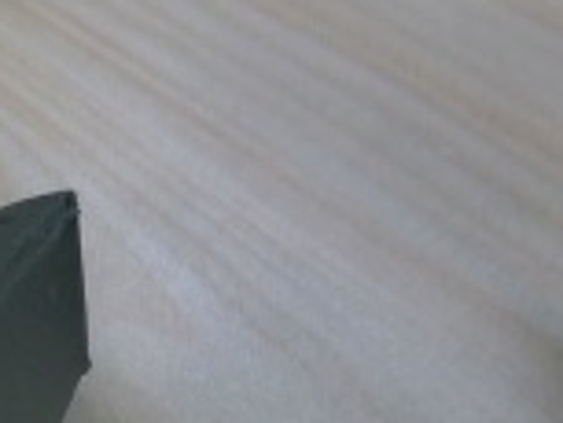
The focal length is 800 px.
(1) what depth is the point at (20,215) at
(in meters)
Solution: The camera is 0.088 meters from the point at (20,215).
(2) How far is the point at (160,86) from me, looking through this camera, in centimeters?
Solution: Its depth is about 14.8 centimeters.
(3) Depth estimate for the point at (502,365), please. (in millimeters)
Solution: Close to 118 millimeters.
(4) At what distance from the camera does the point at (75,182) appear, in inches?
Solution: It's 5.5 inches away.
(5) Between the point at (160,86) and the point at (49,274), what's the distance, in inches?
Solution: Around 2.7 inches, point to point.
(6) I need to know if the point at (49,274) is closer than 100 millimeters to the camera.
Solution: yes
